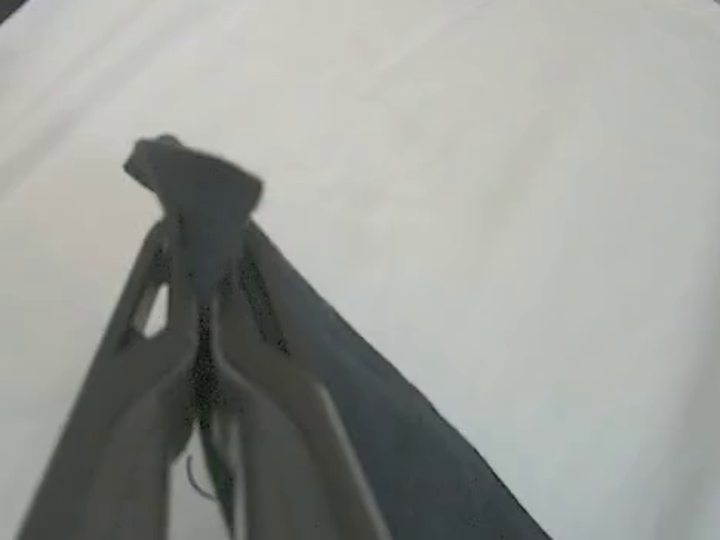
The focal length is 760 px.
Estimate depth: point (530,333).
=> 283 mm.
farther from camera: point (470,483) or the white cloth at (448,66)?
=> The white cloth at (448,66).
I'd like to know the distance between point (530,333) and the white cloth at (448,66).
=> 113 mm.
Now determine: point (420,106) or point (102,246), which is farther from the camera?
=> Point (420,106).
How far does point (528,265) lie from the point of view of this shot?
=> 293 mm.
